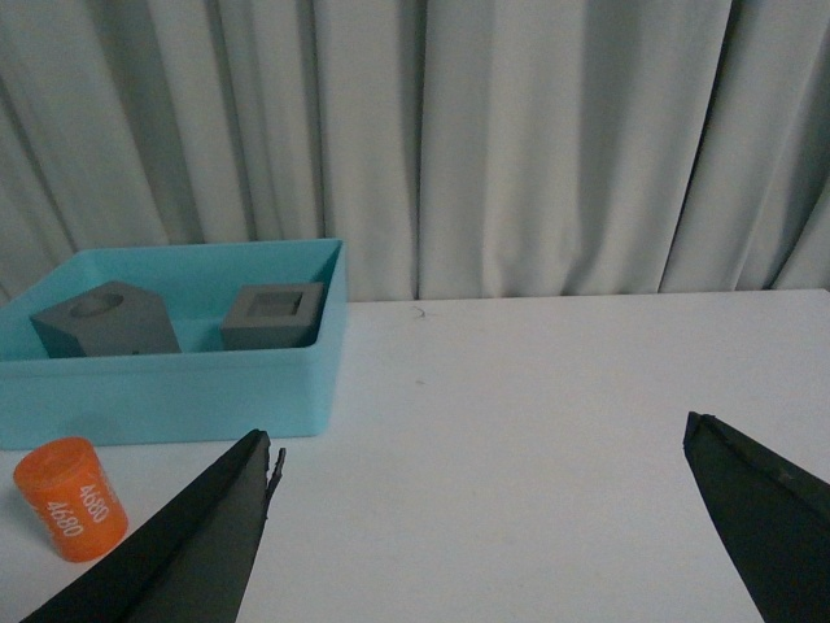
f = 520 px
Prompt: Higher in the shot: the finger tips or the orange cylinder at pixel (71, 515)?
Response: the finger tips

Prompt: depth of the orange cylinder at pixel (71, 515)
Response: 352 mm

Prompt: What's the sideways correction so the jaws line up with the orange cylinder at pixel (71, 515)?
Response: left 245 mm

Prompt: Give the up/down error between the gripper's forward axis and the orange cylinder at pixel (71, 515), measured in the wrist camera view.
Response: down 225 mm

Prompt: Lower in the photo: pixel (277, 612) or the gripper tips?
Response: pixel (277, 612)

